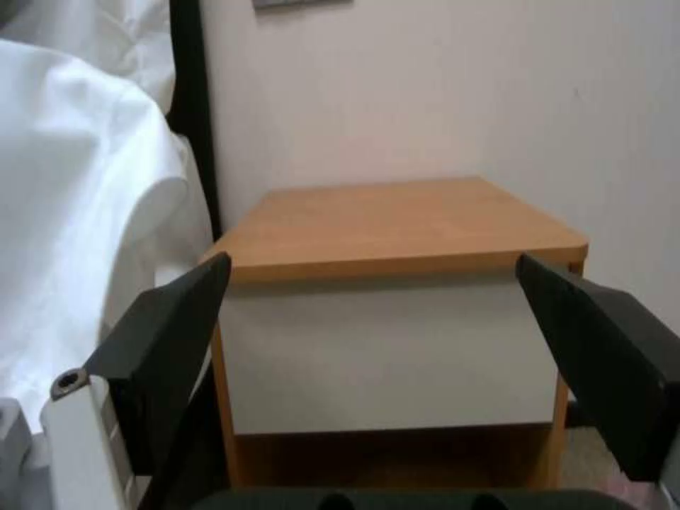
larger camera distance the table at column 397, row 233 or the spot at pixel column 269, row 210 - The spot at pixel column 269, row 210
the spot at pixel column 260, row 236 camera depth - 39.4cm
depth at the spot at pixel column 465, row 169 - 62.1cm
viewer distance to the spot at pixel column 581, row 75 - 58.1cm
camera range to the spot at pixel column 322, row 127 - 61.2cm
